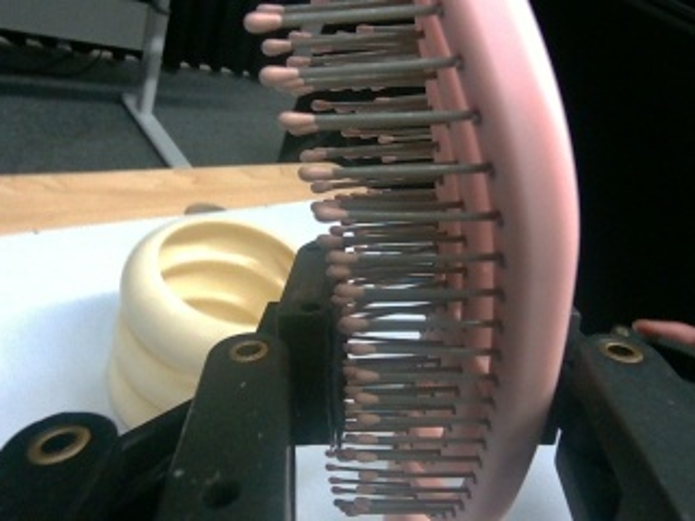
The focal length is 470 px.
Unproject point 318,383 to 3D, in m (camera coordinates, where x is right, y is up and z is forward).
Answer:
(-0.005, -0.021, 0.082)

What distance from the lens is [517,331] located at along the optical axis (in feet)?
0.227

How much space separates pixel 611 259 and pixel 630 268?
42 millimetres

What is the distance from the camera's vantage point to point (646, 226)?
3.100 feet

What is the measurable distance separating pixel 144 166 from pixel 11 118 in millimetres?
397

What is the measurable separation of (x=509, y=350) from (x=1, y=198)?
1.402ft

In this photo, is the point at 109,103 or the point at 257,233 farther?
the point at 109,103

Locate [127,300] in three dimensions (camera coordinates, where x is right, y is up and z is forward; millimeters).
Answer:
(-99, -18, 215)

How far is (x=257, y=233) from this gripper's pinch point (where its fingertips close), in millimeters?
172

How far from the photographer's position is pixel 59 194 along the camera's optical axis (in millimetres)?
403

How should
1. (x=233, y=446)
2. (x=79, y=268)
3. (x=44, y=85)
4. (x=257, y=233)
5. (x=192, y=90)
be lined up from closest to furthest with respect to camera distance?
(x=233, y=446)
(x=257, y=233)
(x=79, y=268)
(x=44, y=85)
(x=192, y=90)

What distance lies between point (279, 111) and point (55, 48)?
0.913m

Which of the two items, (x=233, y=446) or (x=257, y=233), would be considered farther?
(x=257, y=233)

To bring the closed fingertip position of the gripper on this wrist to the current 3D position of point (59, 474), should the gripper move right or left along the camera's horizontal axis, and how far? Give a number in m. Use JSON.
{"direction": "left", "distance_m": 0.045}

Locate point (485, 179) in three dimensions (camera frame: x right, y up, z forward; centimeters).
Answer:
(1.9, 1.1, 6.6)

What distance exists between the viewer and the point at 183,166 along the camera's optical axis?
5.121ft

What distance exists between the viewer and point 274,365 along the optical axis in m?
0.070

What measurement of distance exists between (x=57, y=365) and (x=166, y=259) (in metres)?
0.094

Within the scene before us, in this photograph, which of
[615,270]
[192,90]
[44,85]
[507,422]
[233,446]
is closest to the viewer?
[233,446]

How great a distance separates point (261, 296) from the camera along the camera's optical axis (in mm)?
284

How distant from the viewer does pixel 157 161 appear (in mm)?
1571

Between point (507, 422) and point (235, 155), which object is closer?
point (507, 422)

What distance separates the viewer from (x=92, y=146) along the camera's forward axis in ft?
4.910

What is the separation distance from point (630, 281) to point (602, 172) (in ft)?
0.787

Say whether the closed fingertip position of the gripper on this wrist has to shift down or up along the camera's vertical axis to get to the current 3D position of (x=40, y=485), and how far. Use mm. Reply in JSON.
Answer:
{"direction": "down", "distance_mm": 17}

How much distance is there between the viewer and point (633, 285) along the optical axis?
3.207ft

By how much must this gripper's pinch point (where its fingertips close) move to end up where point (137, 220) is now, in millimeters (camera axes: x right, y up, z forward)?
(-183, 40, 275)
